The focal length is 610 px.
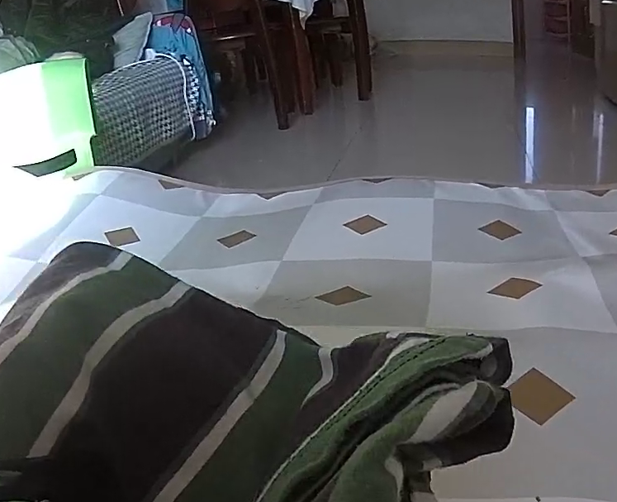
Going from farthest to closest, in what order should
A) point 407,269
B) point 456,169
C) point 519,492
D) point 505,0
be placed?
point 505,0, point 456,169, point 407,269, point 519,492

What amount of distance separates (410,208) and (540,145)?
162.0 centimetres

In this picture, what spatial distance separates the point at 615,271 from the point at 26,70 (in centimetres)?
97.4

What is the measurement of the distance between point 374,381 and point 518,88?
3440 millimetres

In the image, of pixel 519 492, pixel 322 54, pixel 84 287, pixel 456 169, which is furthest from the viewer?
pixel 322 54

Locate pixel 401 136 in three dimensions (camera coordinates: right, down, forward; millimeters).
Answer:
(356, -451, 2335)

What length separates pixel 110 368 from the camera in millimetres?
165

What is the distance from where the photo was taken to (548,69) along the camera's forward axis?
3.798 m

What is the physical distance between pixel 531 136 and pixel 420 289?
6.394 ft

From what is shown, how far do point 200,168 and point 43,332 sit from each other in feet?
6.383

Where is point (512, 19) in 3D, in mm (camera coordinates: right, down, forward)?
(1509, -1805, 4243)

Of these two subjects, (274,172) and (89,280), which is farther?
(274,172)

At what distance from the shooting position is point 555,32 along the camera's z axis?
4818mm

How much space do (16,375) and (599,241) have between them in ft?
2.258

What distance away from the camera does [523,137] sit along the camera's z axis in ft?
7.594

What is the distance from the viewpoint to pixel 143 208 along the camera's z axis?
92.8cm

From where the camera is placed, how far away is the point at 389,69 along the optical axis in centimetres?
380.0

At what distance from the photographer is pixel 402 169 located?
194.1cm

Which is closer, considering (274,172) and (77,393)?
(77,393)

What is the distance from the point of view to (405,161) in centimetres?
202.7

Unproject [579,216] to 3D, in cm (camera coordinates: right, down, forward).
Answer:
(36.4, -6.2, 78.1)

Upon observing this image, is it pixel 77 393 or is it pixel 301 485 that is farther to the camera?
pixel 77 393

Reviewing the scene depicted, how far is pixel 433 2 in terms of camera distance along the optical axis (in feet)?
13.999
